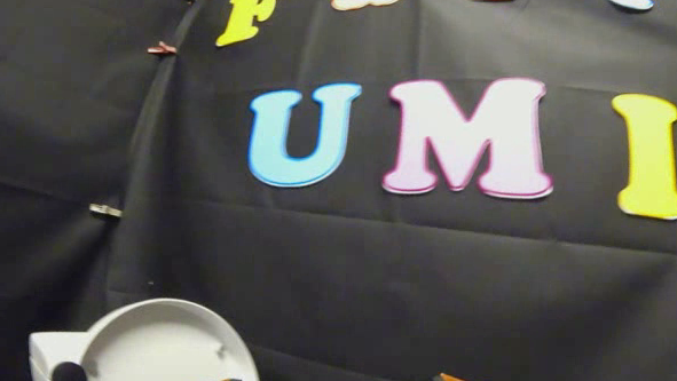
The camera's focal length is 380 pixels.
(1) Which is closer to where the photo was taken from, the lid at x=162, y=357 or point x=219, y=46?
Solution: The lid at x=162, y=357, it seems.
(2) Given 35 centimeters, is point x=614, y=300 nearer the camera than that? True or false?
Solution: False
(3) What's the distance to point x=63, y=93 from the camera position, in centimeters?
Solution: The depth is 96.8 centimeters.
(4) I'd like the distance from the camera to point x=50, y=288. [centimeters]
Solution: 88.8 centimeters or so.
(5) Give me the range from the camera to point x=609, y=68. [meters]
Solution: Estimated at 0.664 meters.
